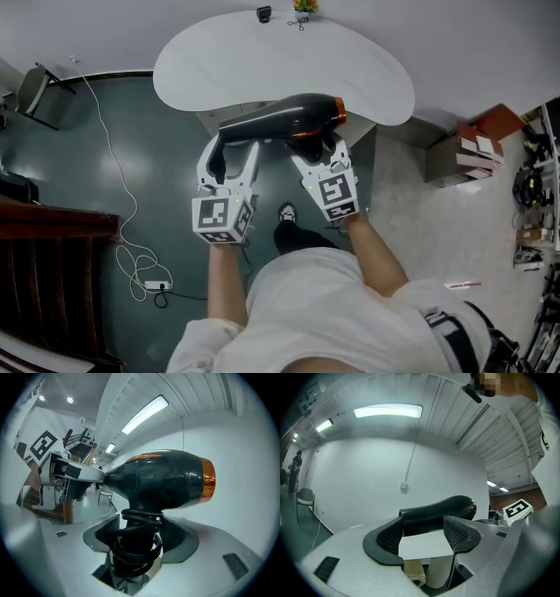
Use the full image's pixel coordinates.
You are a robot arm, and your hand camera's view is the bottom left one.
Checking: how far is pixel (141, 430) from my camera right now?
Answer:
1.6 m
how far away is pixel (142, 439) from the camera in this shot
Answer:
1.7 m
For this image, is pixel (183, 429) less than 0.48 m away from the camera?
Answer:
no
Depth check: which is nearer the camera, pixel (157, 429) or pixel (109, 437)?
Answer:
pixel (157, 429)
